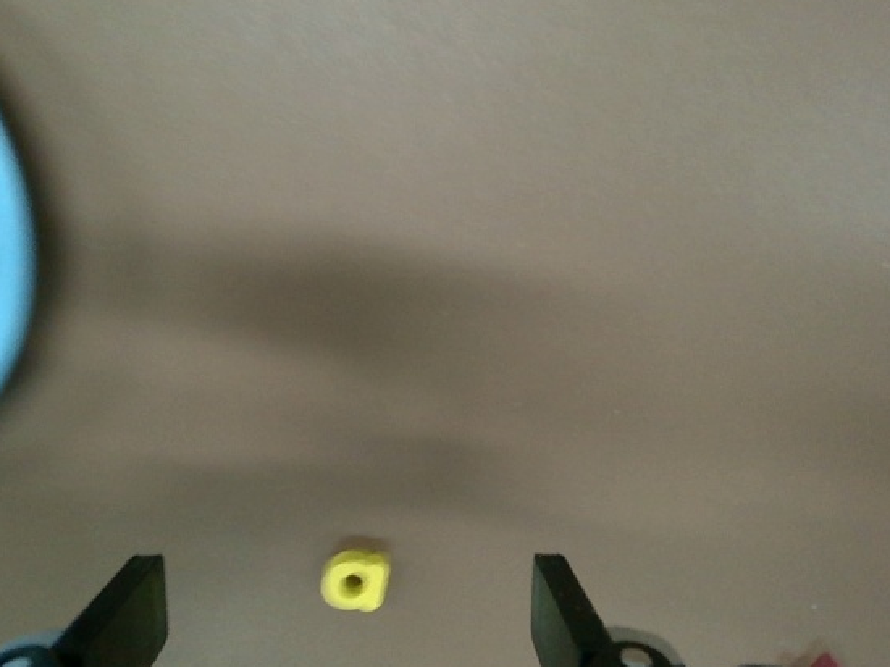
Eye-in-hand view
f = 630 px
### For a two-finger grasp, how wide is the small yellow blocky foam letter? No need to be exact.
roughly 3 cm

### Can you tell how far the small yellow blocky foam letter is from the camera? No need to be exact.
roughly 27 cm

